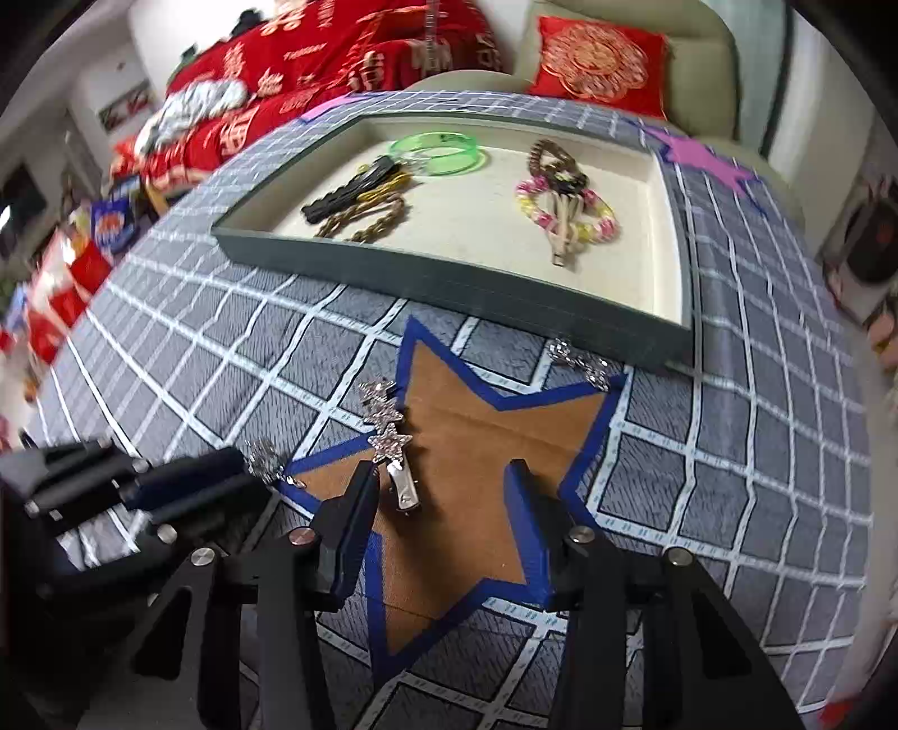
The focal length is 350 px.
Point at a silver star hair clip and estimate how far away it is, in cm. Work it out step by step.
Location: (388, 436)
Edge pixels: (374, 450), (411, 440)
Apparent size = sqrt((411 - 374)^2 + (450 - 440)^2) = 38 px
True size: about 1.5 cm
Depth = focal length * true size / apparent size = 350 * 1.5 / 38 = 13.8 cm
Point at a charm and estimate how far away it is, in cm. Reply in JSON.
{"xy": [264, 458], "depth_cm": 13.9}
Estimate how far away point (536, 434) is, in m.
0.134
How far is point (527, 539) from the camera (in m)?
0.085
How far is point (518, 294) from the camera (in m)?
0.138
